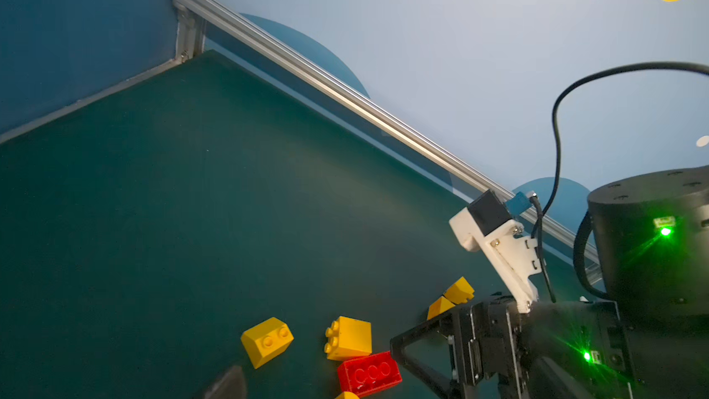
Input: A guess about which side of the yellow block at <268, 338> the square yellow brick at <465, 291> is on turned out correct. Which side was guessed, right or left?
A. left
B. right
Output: B.
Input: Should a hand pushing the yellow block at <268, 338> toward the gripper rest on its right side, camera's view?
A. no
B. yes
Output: A.
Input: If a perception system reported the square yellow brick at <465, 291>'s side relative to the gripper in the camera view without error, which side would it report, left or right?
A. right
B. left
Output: A.
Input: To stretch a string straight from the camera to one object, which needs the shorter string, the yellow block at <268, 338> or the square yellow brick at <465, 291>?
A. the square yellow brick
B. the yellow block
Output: B.
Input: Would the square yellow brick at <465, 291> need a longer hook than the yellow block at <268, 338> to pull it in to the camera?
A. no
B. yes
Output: B.
